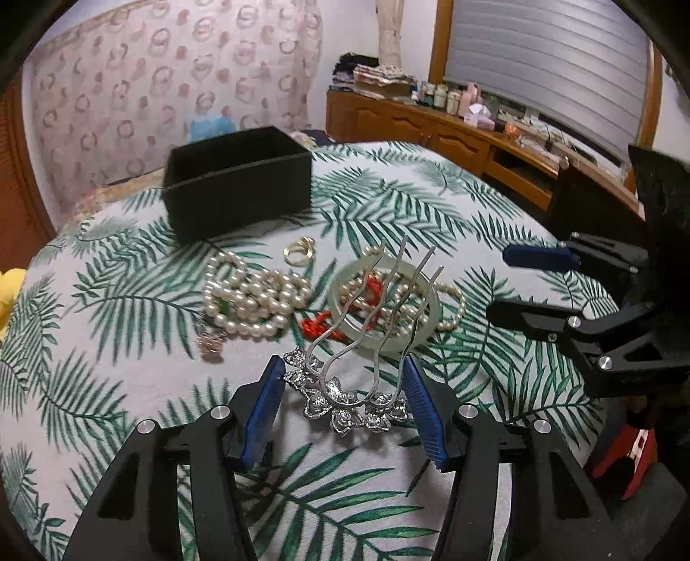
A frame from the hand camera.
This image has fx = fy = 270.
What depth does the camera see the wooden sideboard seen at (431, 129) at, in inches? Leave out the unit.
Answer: 46.9
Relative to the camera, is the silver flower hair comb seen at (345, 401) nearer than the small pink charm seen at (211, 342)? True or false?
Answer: True
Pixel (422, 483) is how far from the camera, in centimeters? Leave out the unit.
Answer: 10.2
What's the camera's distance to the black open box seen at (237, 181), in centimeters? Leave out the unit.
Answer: 18.3
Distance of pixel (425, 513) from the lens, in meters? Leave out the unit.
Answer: 0.091
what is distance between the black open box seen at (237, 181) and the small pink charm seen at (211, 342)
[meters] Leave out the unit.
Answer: 0.124
